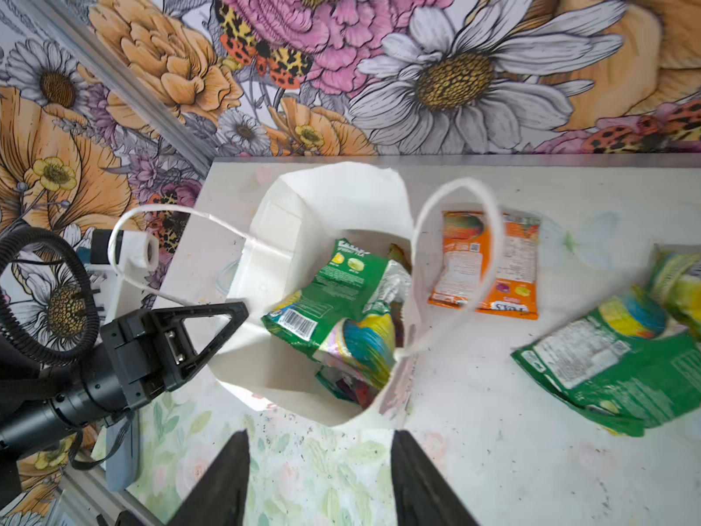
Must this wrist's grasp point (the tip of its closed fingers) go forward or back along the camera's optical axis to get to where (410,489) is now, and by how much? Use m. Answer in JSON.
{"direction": "back", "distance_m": 0.020}

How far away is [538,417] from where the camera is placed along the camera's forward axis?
38.3 centimetres

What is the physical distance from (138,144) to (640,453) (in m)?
0.966

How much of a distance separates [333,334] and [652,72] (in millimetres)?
454

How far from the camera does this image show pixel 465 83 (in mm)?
442

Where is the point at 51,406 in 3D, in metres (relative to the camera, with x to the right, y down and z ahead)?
(-0.227, 0.101, 0.194)

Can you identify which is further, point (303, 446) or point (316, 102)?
point (316, 102)

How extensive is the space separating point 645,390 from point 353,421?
13.13 inches

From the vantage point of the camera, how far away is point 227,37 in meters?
0.465

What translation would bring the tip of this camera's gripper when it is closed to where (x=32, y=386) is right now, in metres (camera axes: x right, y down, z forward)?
(-0.210, 0.024, 0.087)

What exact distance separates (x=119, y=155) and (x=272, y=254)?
0.577m

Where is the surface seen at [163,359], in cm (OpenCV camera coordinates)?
(-15.6, 7.5, 22.5)

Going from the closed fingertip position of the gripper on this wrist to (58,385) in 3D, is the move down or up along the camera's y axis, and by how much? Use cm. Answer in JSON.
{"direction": "down", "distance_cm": 3.3}

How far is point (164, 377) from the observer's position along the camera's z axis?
224 millimetres

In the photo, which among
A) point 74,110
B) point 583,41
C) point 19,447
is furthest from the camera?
point 74,110

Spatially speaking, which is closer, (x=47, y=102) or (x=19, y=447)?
(x=19, y=447)

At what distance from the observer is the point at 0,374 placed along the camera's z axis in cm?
16.5

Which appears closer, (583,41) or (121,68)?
(583,41)

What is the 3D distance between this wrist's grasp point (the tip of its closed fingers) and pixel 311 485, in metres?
0.422

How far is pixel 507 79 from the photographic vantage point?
424 millimetres

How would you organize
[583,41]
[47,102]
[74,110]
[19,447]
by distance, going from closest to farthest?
[19,447]
[583,41]
[47,102]
[74,110]

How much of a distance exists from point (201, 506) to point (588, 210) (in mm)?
548

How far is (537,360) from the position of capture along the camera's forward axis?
39.4cm

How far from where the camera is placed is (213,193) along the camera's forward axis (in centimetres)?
71.8

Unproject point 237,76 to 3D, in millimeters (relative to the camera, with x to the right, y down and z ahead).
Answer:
(-209, -313, 530)

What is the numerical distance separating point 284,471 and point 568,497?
0.365 m

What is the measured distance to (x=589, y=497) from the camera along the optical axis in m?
0.344
